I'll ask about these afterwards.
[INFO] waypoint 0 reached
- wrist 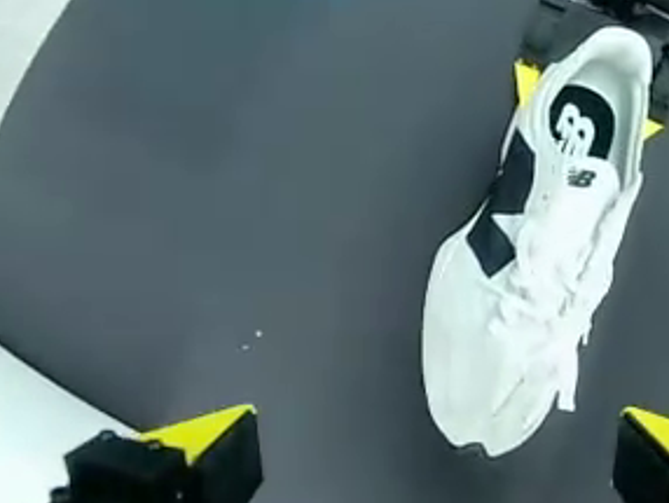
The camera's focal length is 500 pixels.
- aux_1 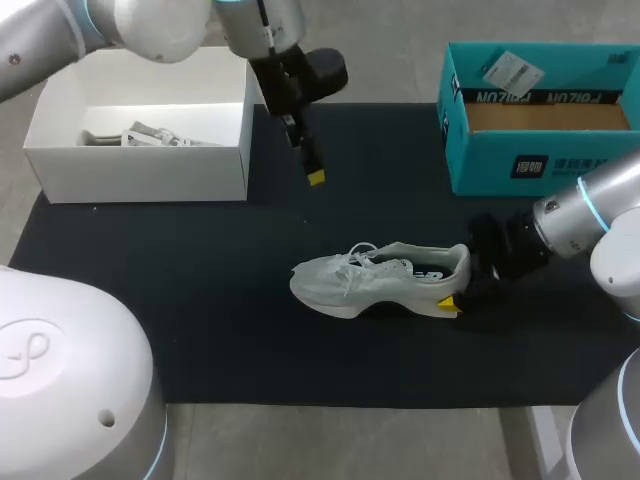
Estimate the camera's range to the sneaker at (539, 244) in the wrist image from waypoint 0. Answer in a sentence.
The camera is 26.0 centimetres from the sneaker at (539, 244) in the wrist image from waypoint 0.
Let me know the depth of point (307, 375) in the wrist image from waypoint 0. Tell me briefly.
About 34.9 centimetres.
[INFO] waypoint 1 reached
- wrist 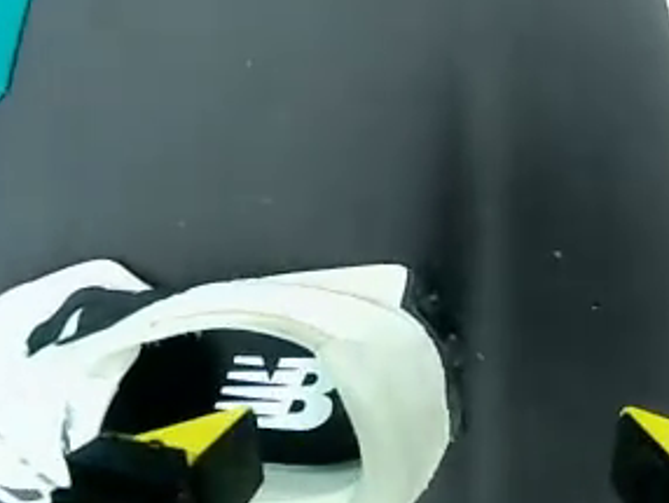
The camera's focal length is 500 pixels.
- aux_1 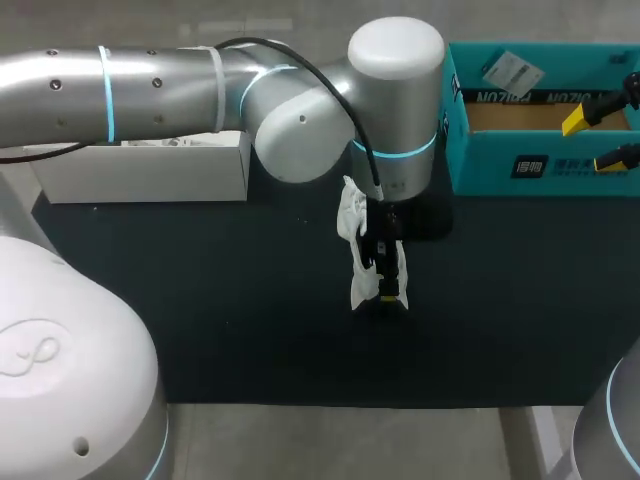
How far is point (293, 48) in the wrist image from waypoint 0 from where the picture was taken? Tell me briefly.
Approximately 39.2 centimetres.
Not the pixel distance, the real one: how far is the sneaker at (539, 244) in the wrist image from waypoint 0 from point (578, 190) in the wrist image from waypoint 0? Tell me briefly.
Best guess: 4.6 centimetres.
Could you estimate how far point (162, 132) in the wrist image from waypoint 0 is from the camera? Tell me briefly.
Maybe 39.4 centimetres.
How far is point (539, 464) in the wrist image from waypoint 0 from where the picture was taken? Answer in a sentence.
The depth is 32.0 centimetres.
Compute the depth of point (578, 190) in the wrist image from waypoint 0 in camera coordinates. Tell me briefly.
26.7 centimetres.
